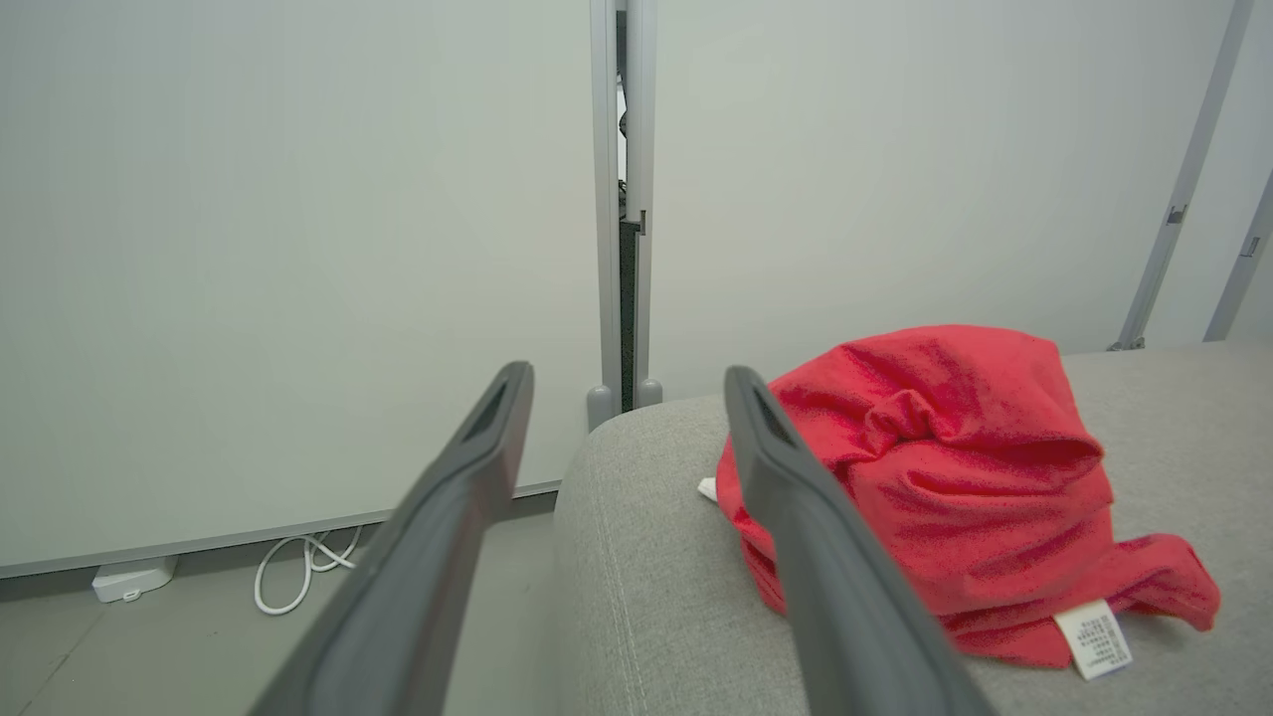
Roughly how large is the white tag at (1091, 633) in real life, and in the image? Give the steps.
True span ≈ 3.1 cm
Edge pixels: (1080, 607), (1108, 673)
Span in the image = sqrt((1108 - 1080)^2 + (673 - 607)^2) = 72 px
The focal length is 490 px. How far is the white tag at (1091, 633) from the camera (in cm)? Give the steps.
Distance = focal length * true span / span in the image = 490 * 3.1 / 72 = 21.1 cm
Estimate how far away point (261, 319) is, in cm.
59.1
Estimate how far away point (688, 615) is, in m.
0.26
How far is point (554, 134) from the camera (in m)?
0.59
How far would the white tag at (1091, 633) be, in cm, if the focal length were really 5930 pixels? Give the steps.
Distance = focal length * true span / span in the image = 5930 * 3.1 / 72 = 255.3 cm
